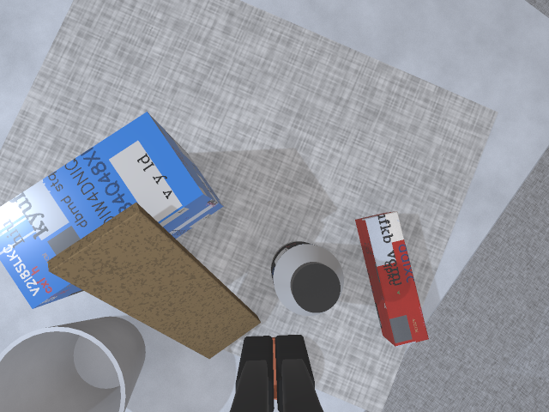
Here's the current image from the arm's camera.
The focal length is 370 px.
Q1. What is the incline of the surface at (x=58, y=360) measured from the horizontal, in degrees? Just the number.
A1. 81

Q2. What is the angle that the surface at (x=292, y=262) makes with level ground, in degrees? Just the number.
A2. 62

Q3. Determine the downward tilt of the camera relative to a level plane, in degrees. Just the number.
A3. 86

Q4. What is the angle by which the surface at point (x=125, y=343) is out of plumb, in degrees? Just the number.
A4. 9

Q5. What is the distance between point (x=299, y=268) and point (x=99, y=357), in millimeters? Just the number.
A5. 214

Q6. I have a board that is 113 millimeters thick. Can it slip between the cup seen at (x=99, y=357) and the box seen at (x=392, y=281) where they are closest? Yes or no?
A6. yes

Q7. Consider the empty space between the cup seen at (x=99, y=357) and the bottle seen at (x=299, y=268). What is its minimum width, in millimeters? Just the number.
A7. 114

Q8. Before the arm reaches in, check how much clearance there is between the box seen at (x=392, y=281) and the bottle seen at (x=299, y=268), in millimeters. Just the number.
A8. 37

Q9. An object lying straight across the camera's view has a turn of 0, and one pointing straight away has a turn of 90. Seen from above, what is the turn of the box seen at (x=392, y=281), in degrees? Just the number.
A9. 77

